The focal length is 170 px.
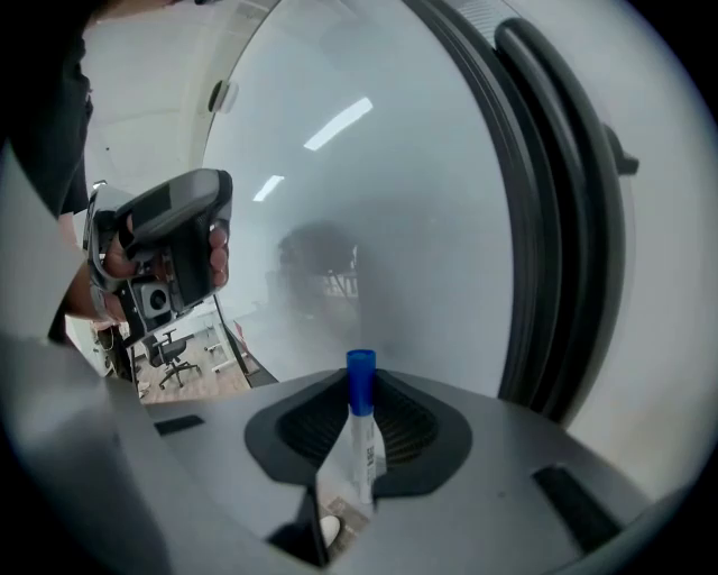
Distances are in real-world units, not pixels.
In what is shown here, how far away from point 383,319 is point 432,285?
0.133 ft

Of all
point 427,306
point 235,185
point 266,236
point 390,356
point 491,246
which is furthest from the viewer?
point 235,185

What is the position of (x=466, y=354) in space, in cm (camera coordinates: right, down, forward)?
(5.7, 3.7, 7.9)

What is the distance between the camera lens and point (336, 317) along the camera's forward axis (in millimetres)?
140

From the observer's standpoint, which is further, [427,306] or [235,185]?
[235,185]

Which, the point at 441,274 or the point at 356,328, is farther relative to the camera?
the point at 356,328

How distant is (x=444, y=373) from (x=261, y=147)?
295mm

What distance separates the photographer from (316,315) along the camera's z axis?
6.23 inches

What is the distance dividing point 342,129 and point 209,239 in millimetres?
131

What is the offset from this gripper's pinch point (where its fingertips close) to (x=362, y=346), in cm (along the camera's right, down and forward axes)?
(0.9, -0.5, 2.2)

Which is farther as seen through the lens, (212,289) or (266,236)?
(266,236)

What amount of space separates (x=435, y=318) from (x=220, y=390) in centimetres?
278.8

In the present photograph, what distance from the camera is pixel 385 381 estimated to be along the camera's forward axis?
0.093 meters

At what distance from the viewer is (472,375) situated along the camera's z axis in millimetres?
78

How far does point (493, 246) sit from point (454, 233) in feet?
0.058

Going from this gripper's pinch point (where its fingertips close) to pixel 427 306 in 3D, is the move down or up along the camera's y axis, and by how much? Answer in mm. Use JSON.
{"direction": "up", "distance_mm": 42}

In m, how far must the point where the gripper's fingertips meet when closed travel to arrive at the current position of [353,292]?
0.050

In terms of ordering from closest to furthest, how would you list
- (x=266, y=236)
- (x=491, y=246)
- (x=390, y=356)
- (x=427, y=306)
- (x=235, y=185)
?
(x=491, y=246)
(x=427, y=306)
(x=390, y=356)
(x=266, y=236)
(x=235, y=185)

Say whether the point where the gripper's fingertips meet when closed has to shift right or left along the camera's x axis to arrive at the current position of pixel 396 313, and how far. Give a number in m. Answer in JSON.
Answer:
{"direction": "right", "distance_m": 0.029}

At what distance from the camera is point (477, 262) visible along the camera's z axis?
0.218ft

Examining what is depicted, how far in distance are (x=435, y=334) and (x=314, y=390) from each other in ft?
0.236

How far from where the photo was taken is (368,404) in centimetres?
10.0

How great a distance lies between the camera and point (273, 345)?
0.275m

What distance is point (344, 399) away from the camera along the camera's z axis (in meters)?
0.099

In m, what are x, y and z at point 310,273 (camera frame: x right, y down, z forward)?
(-0.045, -0.011, 0.147)

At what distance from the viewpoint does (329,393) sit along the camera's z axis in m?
0.084

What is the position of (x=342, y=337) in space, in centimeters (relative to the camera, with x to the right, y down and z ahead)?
(-1.5, 4.5, 14.2)
